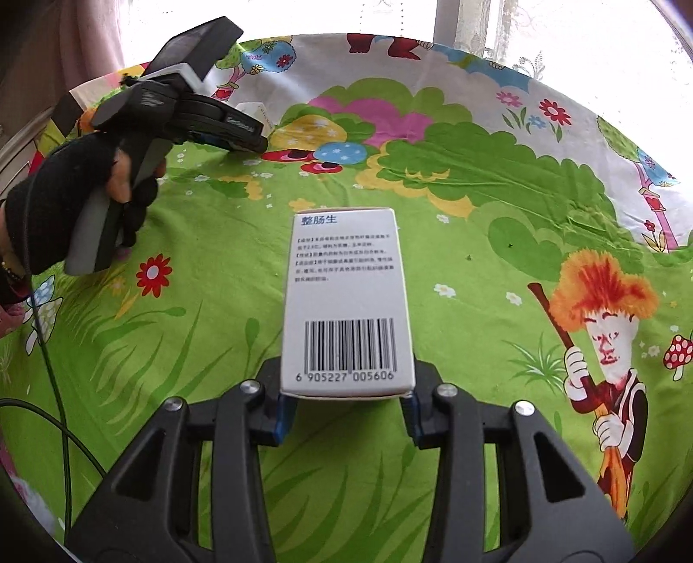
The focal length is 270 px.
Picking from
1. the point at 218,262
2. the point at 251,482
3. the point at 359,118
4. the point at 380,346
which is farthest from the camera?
the point at 359,118

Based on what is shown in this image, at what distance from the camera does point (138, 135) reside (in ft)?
0.343

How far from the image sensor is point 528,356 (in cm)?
12.3

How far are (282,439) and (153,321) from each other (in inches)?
4.63

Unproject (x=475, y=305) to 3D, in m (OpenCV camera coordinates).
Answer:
(0.074, 0.021, 0.146)

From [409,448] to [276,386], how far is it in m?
0.066

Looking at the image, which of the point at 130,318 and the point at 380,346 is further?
the point at 130,318

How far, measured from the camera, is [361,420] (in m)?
0.103

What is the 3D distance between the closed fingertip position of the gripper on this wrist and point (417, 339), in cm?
3.3

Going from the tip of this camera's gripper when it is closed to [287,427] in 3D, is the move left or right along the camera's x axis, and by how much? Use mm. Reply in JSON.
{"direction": "left", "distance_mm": 21}

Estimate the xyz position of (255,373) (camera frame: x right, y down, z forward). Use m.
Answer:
(-0.045, 0.049, 0.114)

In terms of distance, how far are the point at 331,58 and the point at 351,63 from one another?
0.107 feet

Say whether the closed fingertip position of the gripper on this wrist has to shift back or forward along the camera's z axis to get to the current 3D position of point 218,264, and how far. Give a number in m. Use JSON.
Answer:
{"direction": "forward", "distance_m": 0.029}

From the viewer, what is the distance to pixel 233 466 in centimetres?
4.4

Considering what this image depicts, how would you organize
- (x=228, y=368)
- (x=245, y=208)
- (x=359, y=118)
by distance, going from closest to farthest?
1. (x=228, y=368)
2. (x=245, y=208)
3. (x=359, y=118)

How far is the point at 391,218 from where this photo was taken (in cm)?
9.6

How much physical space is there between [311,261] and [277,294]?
0.212 feet

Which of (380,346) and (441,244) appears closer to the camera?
(380,346)

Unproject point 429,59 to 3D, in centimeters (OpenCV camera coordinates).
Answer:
(9.6, -25.8, 24.1)

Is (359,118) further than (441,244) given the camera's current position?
Yes

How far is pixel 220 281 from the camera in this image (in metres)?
0.149

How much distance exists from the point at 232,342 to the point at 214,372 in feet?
0.063

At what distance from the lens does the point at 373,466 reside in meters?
0.090

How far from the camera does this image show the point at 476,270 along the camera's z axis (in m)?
0.163

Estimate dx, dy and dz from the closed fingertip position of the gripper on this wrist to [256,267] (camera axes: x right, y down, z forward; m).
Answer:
(-0.059, -0.038, 0.028)

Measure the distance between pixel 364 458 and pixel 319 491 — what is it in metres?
0.024

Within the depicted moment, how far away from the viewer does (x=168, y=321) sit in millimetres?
128
